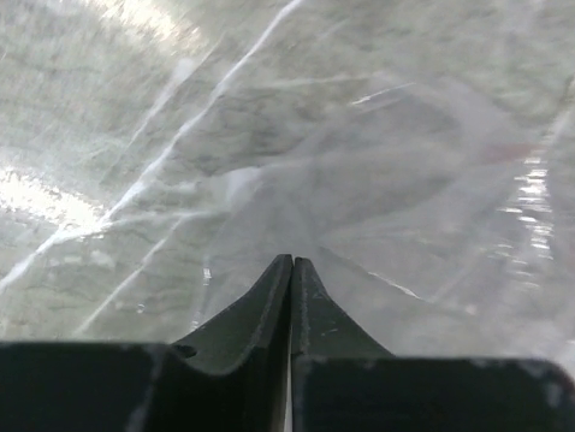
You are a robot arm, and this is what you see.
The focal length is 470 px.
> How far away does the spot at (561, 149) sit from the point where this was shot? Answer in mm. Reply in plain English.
About 200 mm.
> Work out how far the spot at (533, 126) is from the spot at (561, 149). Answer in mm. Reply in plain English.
19 mm or so.
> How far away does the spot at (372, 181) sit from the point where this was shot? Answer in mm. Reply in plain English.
It's roughly 186 mm from the lens.
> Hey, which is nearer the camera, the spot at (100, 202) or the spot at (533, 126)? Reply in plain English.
Pretty sure it's the spot at (100, 202).
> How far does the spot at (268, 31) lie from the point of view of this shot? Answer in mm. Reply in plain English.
Estimated at 165 mm.
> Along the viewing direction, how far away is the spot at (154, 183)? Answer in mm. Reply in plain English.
Maybe 170 mm.
